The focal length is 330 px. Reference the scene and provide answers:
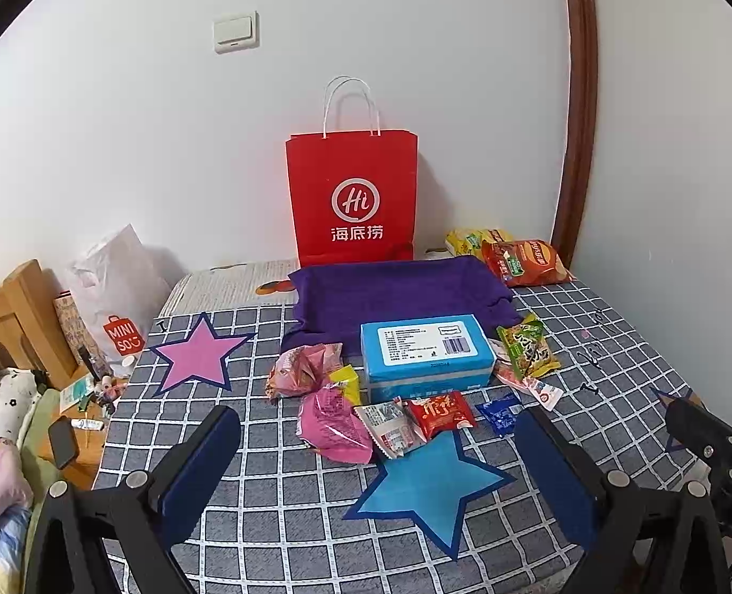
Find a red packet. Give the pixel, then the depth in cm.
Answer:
(440, 414), 34.4 cm

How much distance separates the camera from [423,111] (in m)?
0.604

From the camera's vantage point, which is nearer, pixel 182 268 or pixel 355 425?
pixel 355 425

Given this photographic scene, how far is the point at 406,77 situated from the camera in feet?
1.834

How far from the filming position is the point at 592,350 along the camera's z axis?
436 mm

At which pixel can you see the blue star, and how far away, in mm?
[432, 483], 285 mm

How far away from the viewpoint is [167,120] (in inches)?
20.10

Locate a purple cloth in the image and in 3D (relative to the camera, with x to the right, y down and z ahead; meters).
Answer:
[400,291], at (0.062, -0.009, 0.587)

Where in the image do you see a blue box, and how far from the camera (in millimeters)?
[427,355], 373 millimeters

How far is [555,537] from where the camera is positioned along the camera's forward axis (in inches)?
8.46

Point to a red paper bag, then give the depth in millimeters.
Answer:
(352, 195), 559 millimeters

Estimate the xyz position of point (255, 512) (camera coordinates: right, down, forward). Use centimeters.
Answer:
(-11.0, 20.7, 25.6)

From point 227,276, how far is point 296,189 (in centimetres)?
25.5

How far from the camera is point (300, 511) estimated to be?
0.852 feet

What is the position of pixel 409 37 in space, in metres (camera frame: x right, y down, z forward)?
(0.081, -0.531, 0.509)

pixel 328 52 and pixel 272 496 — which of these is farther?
pixel 328 52

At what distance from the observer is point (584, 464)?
2.55 inches

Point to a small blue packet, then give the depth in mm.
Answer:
(502, 414), 340 mm

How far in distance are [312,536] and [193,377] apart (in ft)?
0.937

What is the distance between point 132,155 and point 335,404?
26.12 inches

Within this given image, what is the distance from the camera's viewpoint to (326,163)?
1.708 feet

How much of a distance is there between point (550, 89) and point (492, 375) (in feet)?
2.328

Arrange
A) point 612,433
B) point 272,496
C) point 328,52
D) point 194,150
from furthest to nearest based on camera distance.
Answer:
point 194,150 > point 328,52 > point 612,433 > point 272,496
